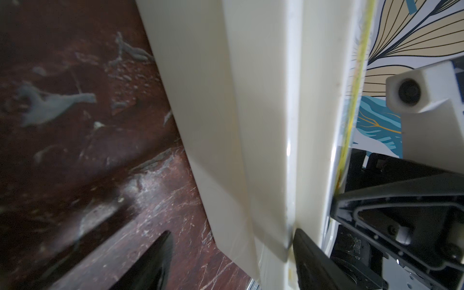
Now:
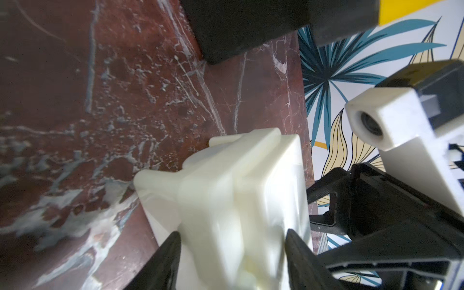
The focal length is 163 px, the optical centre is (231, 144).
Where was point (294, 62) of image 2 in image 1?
out of view
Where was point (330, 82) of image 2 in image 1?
out of view
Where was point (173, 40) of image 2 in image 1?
out of view
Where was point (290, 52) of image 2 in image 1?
out of view
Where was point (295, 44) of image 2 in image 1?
out of view
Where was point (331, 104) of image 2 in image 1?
out of view
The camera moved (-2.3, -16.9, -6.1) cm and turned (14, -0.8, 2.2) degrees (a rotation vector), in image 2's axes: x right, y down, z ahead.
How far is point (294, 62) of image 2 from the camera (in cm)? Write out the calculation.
Match in image 1: out of view, so can't triangulate
Estimated depth ≈ 36.7 cm
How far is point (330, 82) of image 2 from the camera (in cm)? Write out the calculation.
Match in image 1: out of view, so can't triangulate
Estimated depth ≈ 43.2 cm
